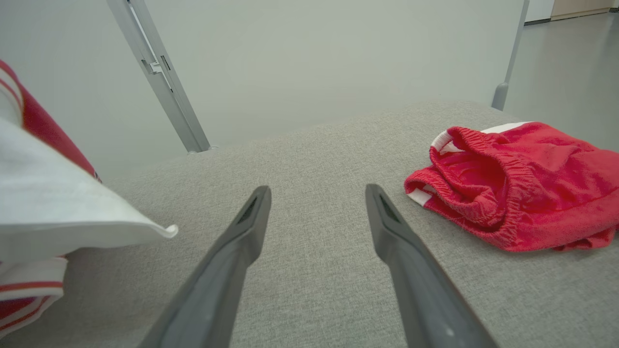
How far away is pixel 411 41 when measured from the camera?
25.32 inches

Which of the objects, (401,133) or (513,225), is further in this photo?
(401,133)

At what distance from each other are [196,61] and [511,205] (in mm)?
675

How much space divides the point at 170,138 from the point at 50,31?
34.7 centimetres

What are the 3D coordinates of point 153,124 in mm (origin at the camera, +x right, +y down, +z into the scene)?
(-440, -135, 665)

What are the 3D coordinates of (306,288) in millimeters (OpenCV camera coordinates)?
(-2, 86, 177)

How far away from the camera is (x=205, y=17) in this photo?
54.3 centimetres

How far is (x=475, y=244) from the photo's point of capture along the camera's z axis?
0.607 feet

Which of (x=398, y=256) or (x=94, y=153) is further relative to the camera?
(x=94, y=153)

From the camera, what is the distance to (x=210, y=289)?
0.061 metres

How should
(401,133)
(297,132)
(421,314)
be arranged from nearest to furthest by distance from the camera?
1. (421,314)
2. (401,133)
3. (297,132)

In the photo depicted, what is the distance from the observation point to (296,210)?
0.788 ft

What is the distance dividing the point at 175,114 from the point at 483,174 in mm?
712

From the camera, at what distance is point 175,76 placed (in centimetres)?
60.4

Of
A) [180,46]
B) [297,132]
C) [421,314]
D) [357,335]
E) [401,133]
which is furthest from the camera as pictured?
[180,46]

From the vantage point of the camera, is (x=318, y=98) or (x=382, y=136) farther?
(x=318, y=98)

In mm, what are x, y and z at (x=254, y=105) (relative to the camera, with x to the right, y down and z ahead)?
(-153, -190, 674)

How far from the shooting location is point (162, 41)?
1.826ft

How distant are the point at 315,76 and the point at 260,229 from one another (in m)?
0.636

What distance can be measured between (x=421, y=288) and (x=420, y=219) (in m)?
0.163

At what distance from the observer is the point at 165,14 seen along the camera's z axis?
20.80 inches

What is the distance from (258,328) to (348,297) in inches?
2.55

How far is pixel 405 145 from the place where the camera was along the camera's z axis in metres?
0.310
